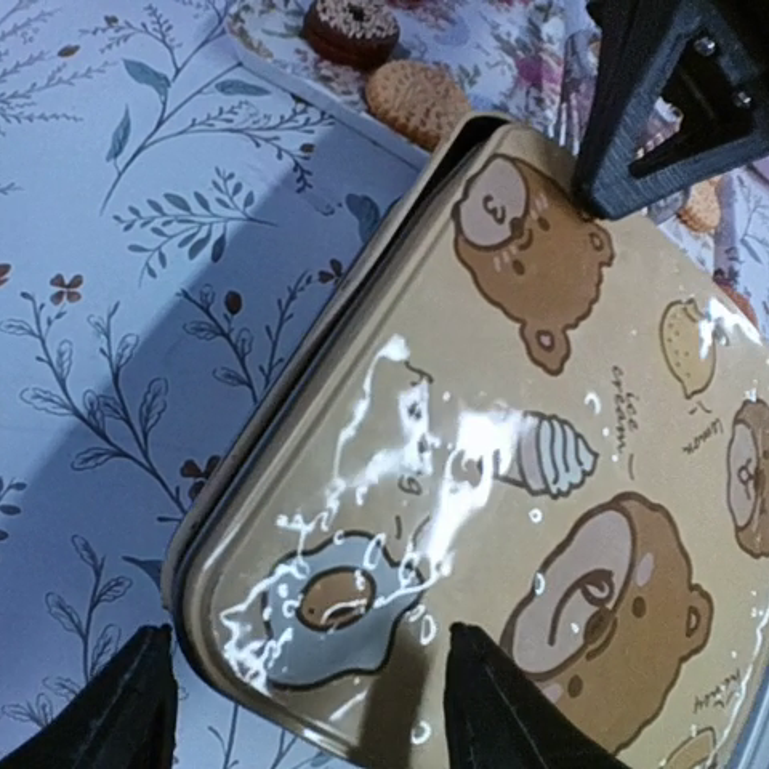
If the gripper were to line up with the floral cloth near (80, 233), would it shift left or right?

Left

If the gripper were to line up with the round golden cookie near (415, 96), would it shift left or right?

Right

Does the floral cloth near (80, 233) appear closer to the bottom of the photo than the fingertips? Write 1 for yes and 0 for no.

0

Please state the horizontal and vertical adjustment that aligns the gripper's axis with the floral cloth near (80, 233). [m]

0.078 metres to the left, then 0.058 metres up

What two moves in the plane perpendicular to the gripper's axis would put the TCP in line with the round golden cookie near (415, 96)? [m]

0.044 metres to the right, then 0.105 metres up

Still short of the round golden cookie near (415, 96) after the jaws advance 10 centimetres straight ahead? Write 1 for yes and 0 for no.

1

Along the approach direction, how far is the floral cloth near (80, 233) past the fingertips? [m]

0.112 metres

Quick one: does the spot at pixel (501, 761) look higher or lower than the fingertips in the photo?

Lower

